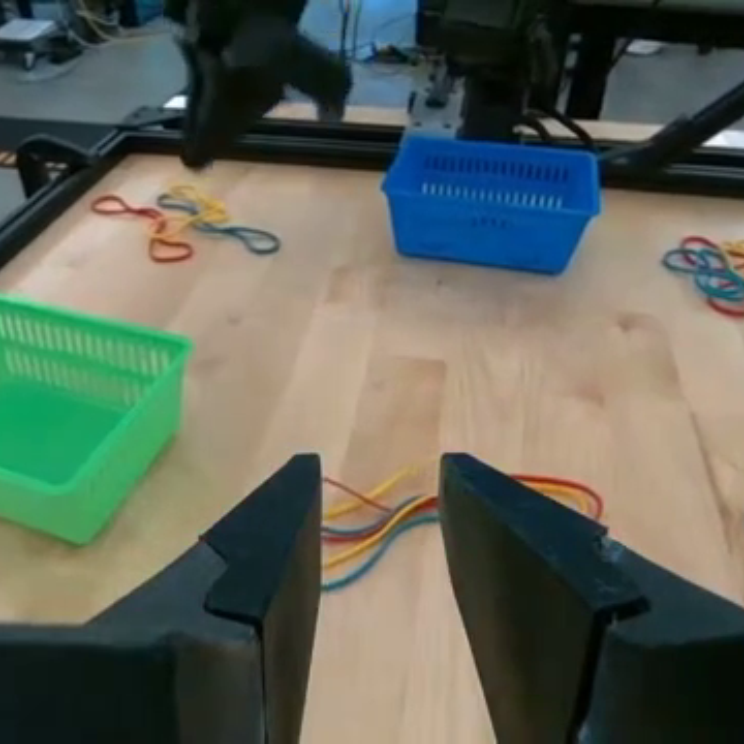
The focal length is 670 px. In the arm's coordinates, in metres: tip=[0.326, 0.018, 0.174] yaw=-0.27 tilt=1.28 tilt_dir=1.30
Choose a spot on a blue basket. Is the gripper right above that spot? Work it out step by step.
Blue basket: at (488, 218)
Going straight down, the gripper lands: below the picture
Gap right in the picture: about 0.112 m
Gap up in the picture: about 0.375 m
Picture right, in the arm's axes = (cos(yaw), sin(yaw)) = (cos(-0.27), sin(-0.27)) = (0.964, -0.267)
Picture up, in the arm's axes = (-sin(yaw), cos(yaw)) = (0.267, 0.964)
Move = gap right * picture right + gap up * picture up = 0.112 * (0.964, -0.267) + 0.375 * (0.267, 0.964) = (0.208, 0.332) m
New position = tip + move = (0.326, 0.018) + (0.208, 0.332) = (0.534, 0.350) m
Length of the move = sqrt(0.208^2 + 0.332^2) = 0.392 m
Lined up (within 0.02 m)? 0.392 >= 0.02, so no
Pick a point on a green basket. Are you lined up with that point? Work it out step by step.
Green basket: at (11, 410)
Going straight down, the gripper lands: below the picture
Gap right in the picture: about -0.191 m
Gap up in the picture: about 0.229 m
Picture right, in the arm's axes = (cos(yaw), sin(yaw)) = (cos(-0.27), sin(-0.27)) = (0.964, -0.267)
Picture up, in the arm's axes = (-sin(yaw), cos(yaw)) = (0.267, 0.964)
Move = gap right * picture right + gap up * picture up = -0.191 * (0.964, -0.267) + 0.229 * (0.267, 0.964) = (-0.123, 0.272) m
New position = tip + move = (0.326, 0.018) + (-0.123, 0.272) = (0.203, 0.290) m
Length of the move = sqrt((-0.123)^2 + 0.272^2) = 0.299 m
Lined up (within 0.02 m)? 0.299 >= 0.02, so no
